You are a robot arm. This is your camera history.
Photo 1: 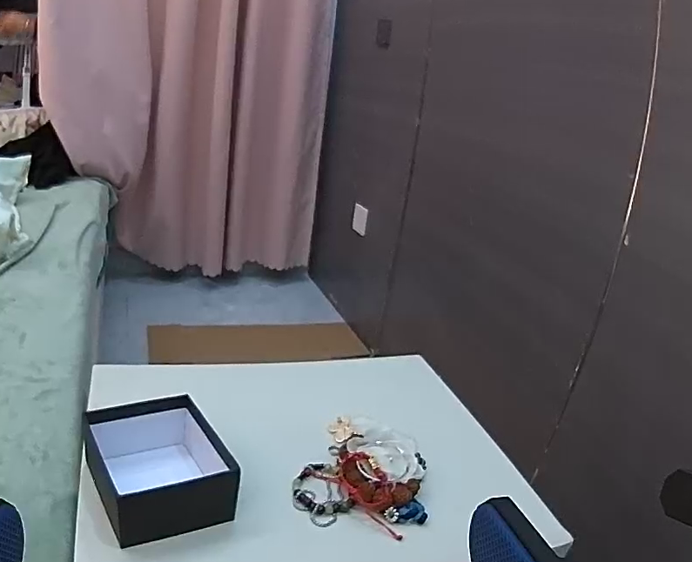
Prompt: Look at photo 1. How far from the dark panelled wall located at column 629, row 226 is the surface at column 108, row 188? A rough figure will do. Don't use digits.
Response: five feet

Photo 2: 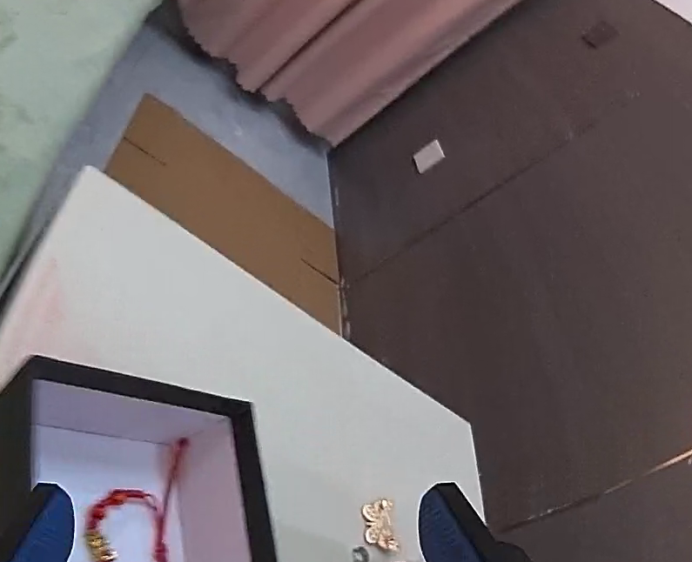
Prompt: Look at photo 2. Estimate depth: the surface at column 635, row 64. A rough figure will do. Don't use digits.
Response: four feet

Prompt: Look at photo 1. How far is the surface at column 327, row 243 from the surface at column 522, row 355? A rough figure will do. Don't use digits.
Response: four feet

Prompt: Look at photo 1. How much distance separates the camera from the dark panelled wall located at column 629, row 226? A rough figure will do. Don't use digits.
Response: three feet

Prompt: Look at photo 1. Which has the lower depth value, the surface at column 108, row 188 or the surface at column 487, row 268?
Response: the surface at column 487, row 268

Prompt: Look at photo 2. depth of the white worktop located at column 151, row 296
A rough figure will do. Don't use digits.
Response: one foot

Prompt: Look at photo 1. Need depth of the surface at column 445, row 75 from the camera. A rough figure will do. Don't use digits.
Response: four feet

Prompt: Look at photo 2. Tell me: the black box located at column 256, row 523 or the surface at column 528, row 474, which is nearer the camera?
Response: the black box located at column 256, row 523

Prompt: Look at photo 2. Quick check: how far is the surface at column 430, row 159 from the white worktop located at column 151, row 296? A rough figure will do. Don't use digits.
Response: four feet

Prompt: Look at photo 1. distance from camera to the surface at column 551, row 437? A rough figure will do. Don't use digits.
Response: three feet

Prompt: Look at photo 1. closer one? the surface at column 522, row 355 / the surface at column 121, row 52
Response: the surface at column 522, row 355

